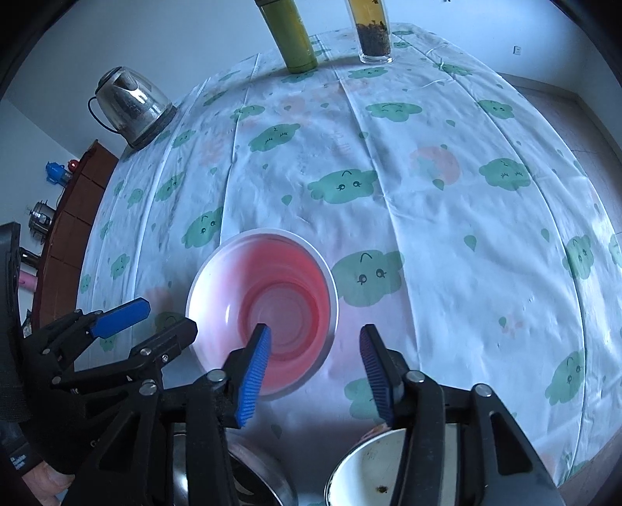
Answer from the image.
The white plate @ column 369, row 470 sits 13.3 cm from the camera.
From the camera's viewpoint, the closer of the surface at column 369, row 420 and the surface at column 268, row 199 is the surface at column 369, row 420.
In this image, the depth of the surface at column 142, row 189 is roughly 35.2 cm.
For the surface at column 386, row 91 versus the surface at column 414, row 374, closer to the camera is the surface at column 414, row 374.
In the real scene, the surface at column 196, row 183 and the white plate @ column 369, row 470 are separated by 37.8 cm, point to point.
